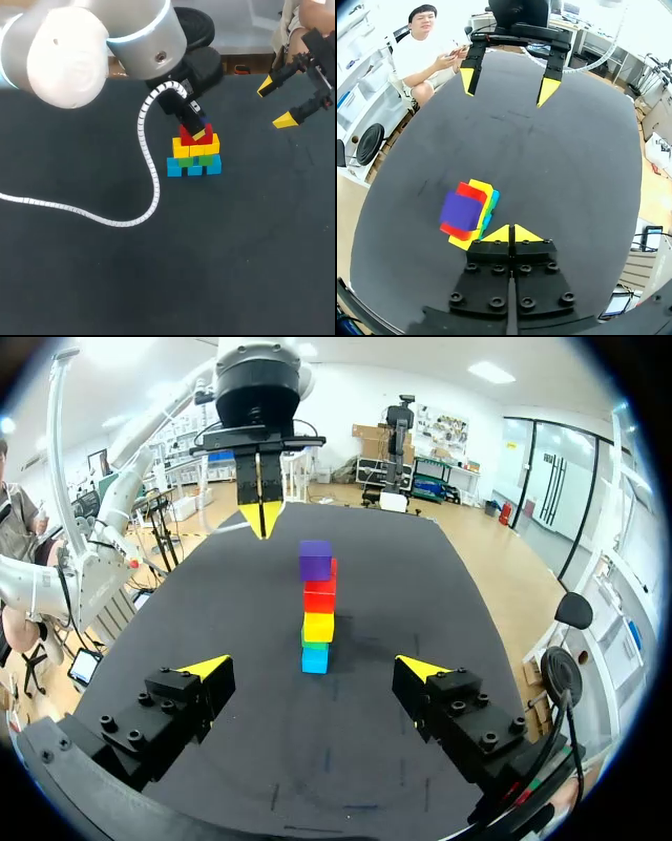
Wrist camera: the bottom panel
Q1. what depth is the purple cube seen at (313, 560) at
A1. 8.1in

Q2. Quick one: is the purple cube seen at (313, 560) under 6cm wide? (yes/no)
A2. yes

